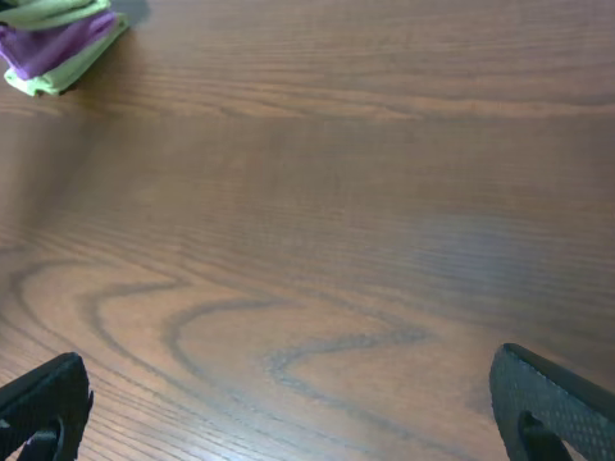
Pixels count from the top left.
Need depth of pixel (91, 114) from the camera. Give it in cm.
As far as I can tell, pixel (91, 114) is 50.1 centimetres from the camera.
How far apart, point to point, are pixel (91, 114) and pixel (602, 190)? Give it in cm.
Straight-line distance, pixel (91, 114) to pixel (602, 190): 52.7 centimetres.
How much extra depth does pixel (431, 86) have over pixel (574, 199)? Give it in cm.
The range offset of pixel (431, 86) beyond pixel (574, 199) is 7.6 centimetres.
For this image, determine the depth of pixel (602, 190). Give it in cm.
Pixel (602, 190) lies at roughly 29.1 centimetres from the camera.
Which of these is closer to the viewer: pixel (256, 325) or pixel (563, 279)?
Comparing pixel (256, 325) and pixel (563, 279), the smaller distance from the camera belongs to pixel (563, 279).
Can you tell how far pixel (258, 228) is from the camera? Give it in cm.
As far as I can tell, pixel (258, 228) is 35.6 centimetres from the camera.
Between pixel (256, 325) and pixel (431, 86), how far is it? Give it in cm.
Measured in 3D, the distance from pixel (431, 86) to pixel (256, 325) is 25.3 centimetres.
